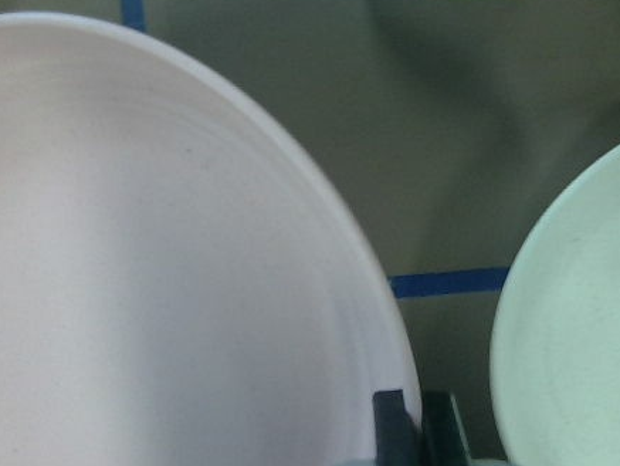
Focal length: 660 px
Find the distance between the spot at pixel (334, 100) and the camera.
Answer: 27.5 cm
How far away from the viewer does the spot at pixel (407, 139) sit?
Answer: 27.3 cm
The spot at pixel (342, 125) and the spot at pixel (275, 186): which is further from the camera?
Answer: The spot at pixel (342, 125)
Between the spot at pixel (342, 125) and the spot at pixel (478, 313), what's the distance?
Answer: 10.0 cm
